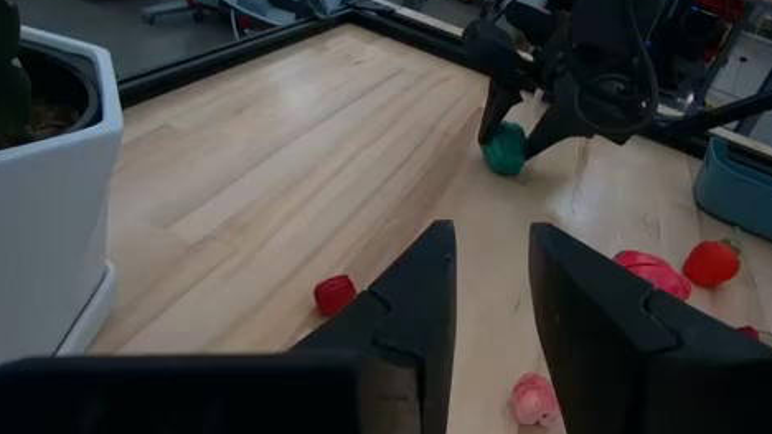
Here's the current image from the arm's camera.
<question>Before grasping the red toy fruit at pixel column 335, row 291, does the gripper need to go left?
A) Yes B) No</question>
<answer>A</answer>
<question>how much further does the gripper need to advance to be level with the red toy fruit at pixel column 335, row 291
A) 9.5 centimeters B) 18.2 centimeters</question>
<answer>B</answer>
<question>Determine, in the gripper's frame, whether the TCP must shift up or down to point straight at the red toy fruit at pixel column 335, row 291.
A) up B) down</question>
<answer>B</answer>
